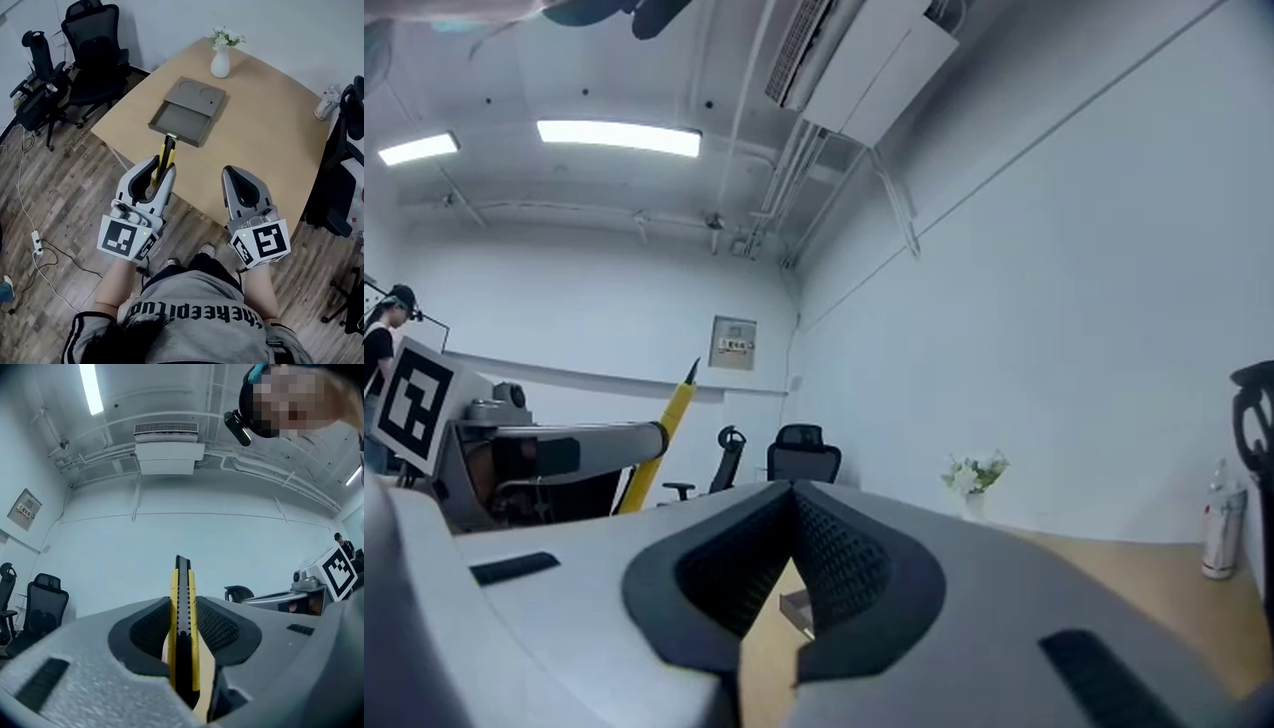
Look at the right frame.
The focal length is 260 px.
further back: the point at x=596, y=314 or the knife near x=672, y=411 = point at x=596, y=314
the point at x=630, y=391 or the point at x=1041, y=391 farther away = point at x=630, y=391
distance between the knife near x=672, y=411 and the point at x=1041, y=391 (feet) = 3.5
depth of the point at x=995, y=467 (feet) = 1.8
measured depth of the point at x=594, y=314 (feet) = 6.7
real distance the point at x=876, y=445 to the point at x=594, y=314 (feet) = 9.1
